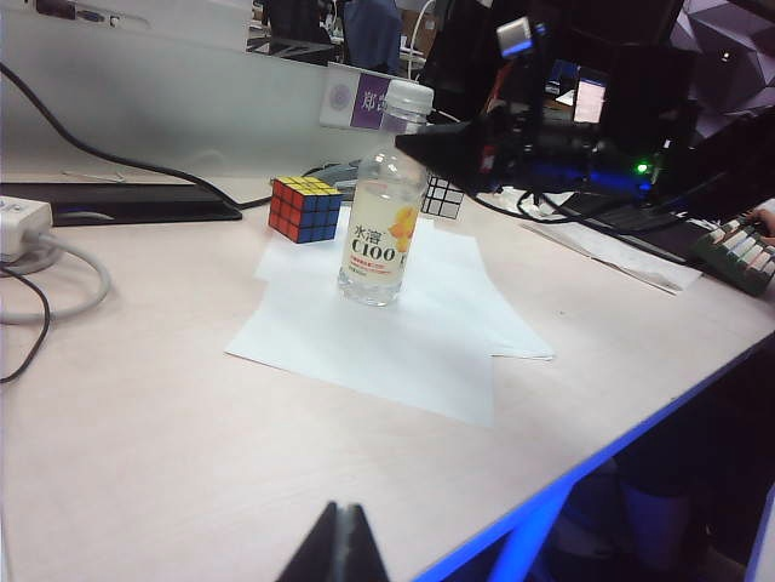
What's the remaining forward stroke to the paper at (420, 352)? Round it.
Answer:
~13 inches
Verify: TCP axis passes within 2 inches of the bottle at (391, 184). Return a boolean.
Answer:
False
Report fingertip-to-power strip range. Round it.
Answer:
~17 inches
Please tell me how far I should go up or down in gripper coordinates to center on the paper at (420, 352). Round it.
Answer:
8 inches down
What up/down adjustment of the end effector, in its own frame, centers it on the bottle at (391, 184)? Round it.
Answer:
3 inches down
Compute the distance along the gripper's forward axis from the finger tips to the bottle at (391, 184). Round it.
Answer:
~16 inches
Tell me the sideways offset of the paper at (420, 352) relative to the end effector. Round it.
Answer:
1 inch to the right
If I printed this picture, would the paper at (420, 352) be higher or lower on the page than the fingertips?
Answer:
Higher
